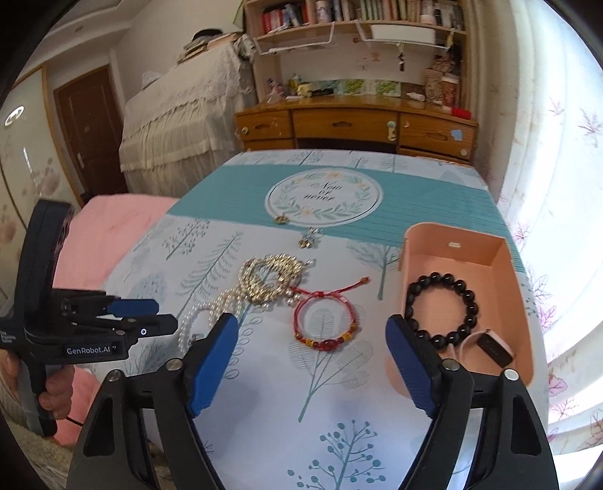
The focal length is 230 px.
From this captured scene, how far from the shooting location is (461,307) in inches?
7.94

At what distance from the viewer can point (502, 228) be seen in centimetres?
28.2

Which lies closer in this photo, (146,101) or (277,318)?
(277,318)

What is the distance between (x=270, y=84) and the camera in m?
1.132

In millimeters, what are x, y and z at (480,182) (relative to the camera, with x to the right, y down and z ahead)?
(376, -170, 391)

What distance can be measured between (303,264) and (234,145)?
49.37 inches

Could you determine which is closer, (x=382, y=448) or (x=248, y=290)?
(x=382, y=448)

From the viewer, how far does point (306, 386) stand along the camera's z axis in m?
0.176

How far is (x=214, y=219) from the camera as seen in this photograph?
14.90 inches

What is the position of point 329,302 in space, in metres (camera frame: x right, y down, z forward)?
(0.018, 0.044, 0.234)

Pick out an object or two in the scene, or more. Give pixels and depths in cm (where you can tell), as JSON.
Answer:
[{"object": "tree-printed tablecloth", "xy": [234, 396], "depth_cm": 17.2}, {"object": "black bead bracelet", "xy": [441, 305]}, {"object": "pink open box", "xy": [509, 264], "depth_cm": 18.4}]

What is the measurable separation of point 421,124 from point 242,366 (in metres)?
1.006

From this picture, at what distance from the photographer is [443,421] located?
4.6 centimetres

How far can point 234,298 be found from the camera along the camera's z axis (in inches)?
9.87

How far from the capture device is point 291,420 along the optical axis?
0.507 feet

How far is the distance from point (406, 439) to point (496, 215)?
1.241 ft

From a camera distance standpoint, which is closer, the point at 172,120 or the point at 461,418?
the point at 461,418

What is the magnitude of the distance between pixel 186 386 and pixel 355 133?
106.2cm
